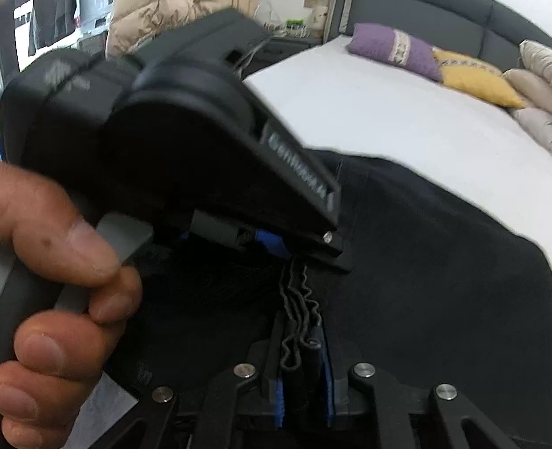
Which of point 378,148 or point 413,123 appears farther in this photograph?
point 413,123

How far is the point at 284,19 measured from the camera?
157.5 centimetres

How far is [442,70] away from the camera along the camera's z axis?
2.903ft

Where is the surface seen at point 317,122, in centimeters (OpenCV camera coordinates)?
(6.1, -15.9, 39.9)

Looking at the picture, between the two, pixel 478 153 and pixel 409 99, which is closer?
pixel 478 153

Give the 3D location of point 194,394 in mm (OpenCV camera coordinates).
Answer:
(-26, 50, 69)

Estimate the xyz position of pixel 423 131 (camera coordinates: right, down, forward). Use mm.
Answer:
(267, -179, 433)

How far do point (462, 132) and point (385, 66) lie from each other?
0.537 meters

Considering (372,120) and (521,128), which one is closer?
(372,120)

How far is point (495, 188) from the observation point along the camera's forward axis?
33.0 centimetres

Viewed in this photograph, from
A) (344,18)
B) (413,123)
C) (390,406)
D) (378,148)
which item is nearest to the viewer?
(390,406)

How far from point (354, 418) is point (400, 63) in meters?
1.169

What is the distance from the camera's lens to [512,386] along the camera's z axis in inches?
3.92

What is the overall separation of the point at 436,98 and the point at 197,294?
819 millimetres

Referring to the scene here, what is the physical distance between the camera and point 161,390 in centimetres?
6.6

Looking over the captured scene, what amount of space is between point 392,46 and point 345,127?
0.831 meters

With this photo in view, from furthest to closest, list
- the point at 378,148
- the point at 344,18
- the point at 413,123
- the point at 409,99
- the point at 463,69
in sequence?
1. the point at 344,18
2. the point at 463,69
3. the point at 409,99
4. the point at 413,123
5. the point at 378,148

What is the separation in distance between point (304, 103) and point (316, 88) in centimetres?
10.9

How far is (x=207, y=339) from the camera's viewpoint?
0.136 metres

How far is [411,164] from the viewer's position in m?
0.339

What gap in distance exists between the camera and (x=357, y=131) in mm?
388

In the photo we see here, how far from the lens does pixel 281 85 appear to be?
52.1cm

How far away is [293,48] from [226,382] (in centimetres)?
176.9
